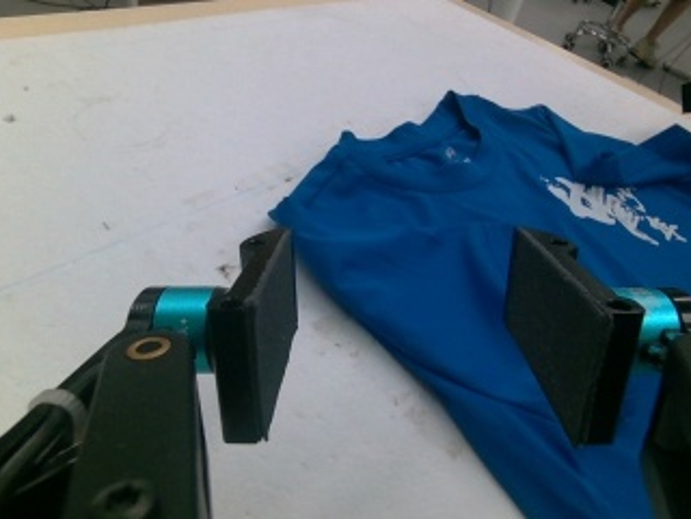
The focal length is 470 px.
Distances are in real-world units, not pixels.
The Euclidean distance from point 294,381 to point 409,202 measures 5.2 inches.
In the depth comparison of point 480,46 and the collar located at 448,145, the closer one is the collar located at 448,145.
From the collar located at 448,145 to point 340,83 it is 4.1 inches.
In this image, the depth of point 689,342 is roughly 2.7 inches.
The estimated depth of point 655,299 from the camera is 3.2 inches.
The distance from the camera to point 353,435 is 6.6 inches.
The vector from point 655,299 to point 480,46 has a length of 18.9 inches.
